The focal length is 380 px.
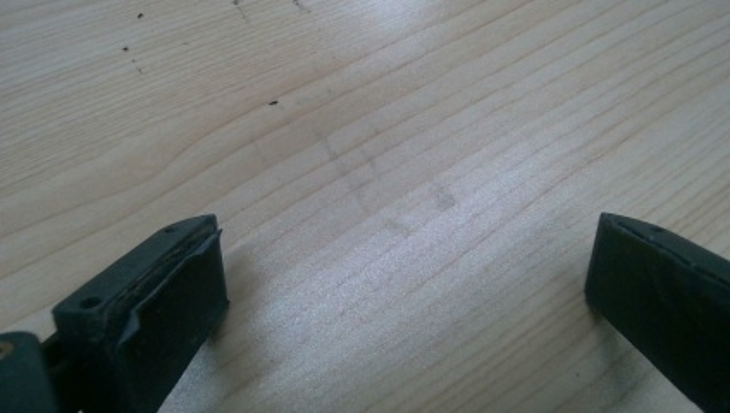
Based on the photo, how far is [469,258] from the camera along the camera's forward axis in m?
0.10

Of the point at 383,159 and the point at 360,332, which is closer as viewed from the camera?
the point at 360,332

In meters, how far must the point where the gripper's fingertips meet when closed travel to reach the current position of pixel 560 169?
0.05

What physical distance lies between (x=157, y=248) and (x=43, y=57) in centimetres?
11.8

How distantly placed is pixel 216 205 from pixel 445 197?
0.07m

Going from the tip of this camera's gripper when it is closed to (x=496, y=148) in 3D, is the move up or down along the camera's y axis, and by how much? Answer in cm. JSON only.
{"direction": "up", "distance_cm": 2.6}

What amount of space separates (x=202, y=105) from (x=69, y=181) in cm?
4.6

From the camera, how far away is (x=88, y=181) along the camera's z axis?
0.370ft

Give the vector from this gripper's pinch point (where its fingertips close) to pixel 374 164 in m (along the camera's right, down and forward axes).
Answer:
(-0.007, -0.020, 0.001)

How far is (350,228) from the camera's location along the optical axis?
0.11 m

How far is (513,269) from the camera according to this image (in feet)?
0.33

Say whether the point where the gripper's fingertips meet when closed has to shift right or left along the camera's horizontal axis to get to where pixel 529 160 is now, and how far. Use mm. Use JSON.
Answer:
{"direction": "right", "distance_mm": 41}

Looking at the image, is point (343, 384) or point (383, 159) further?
point (383, 159)

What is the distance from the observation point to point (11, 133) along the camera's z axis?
0.12 meters

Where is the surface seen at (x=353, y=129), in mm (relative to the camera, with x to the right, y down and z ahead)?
(-4, -25, 120)

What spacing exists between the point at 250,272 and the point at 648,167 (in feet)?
0.40

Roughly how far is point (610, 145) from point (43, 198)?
174 mm

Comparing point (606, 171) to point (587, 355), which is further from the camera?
point (606, 171)

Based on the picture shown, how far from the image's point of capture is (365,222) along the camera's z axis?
0.349ft

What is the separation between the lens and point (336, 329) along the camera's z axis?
9.5 cm

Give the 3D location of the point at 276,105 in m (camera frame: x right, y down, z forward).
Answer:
(-0.030, -0.034, 0.124)

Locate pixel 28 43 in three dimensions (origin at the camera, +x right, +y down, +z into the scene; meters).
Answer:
(-0.125, -0.060, 0.137)

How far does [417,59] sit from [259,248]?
8.5 centimetres

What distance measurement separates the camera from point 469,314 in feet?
0.31

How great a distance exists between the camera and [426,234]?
0.10 meters
